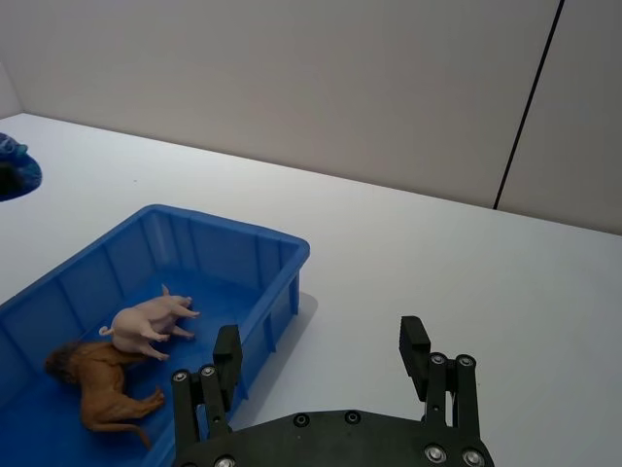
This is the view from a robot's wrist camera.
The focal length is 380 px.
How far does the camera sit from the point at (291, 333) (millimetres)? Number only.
342

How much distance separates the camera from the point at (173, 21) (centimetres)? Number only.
57.5

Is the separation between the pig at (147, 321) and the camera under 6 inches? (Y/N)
N

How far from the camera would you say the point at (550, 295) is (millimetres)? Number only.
380

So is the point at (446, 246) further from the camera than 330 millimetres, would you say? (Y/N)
Y

